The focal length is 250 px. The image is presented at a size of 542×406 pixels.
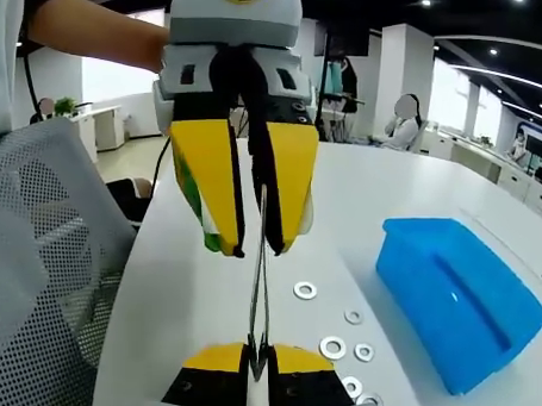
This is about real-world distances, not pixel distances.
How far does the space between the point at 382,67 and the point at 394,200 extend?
434.4cm

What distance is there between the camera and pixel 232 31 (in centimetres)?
12.1

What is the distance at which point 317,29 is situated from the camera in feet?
5.735

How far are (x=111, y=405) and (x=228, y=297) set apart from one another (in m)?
0.125

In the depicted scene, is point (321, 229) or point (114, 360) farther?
point (321, 229)

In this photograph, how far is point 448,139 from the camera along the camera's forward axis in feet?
7.968

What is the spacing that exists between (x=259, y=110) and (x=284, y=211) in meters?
0.052

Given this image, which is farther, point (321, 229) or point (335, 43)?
point (335, 43)

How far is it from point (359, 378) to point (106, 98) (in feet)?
15.835

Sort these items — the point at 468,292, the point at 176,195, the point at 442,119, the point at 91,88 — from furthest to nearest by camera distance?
the point at 442,119 > the point at 91,88 > the point at 176,195 > the point at 468,292

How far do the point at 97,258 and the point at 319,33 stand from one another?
2192mm

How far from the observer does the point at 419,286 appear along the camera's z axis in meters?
0.166

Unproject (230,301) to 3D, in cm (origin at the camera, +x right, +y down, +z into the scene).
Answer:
(-3.2, 7.7, 18.5)

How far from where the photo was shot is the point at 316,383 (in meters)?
0.068

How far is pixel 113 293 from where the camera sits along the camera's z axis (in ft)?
0.658

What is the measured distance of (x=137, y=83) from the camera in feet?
11.472

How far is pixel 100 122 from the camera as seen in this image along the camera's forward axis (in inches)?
121.92

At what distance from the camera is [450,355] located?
11.8 centimetres

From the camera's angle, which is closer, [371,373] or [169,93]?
[169,93]

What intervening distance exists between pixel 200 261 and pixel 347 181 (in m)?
0.334

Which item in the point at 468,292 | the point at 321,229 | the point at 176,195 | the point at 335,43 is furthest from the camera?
the point at 335,43

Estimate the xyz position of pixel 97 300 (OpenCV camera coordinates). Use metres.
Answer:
(-0.160, 0.085, 0.177)

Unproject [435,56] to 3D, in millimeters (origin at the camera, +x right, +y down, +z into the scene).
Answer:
(3240, -3013, 3555)
